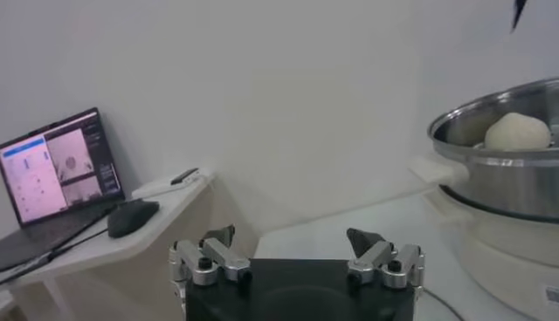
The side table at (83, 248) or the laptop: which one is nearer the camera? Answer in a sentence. Depth-wise, of the side table and the laptop, the nearer is the side table.
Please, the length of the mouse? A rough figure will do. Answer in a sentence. The length of the mouse is about 9 centimeters.
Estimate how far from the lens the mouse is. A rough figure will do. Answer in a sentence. The estimated depth of the mouse from the camera is 49 centimeters.
